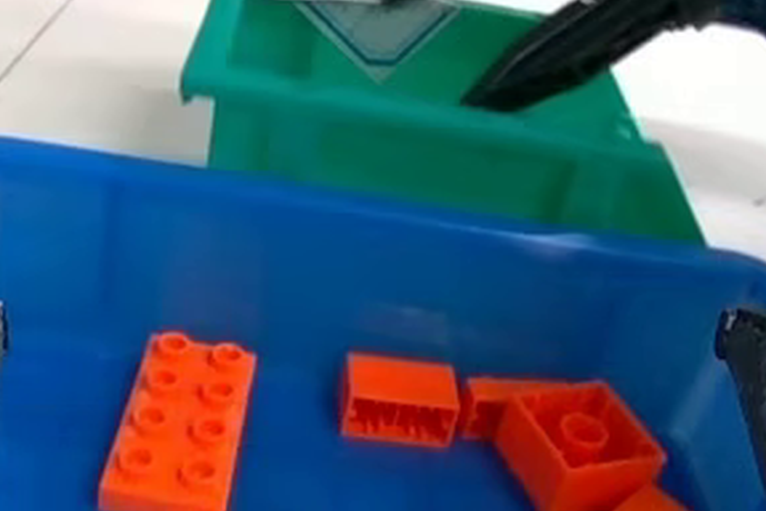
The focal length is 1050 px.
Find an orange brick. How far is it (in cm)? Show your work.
Pixel: (176, 443)
Endpoints: (123, 419), (238, 441)
Span in the image = sqrt((238 - 123)**2 + (441 - 419)**2) = 117 px
True span ~ 3.0 cm
Depth = focal length * true span / span in the image = 1050 * 3.0 / 117 = 26.9 cm
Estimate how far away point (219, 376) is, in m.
0.29
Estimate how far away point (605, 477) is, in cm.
26.4
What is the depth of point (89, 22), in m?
0.52
